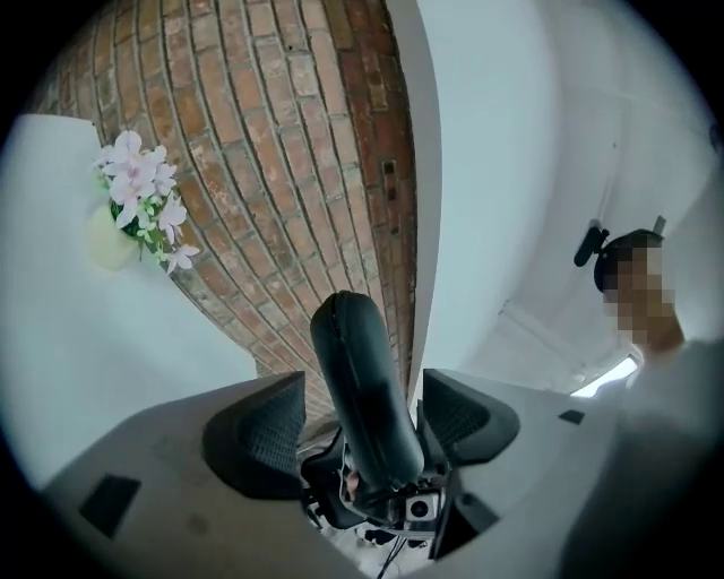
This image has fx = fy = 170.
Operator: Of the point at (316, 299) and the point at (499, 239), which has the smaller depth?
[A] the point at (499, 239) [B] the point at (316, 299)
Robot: B
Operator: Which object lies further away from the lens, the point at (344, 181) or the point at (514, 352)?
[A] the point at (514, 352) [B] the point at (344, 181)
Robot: A
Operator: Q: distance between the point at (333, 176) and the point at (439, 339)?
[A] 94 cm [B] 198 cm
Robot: A
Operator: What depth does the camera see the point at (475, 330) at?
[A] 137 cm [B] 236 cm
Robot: A
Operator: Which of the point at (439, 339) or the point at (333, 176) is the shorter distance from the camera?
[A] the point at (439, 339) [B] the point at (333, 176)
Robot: B
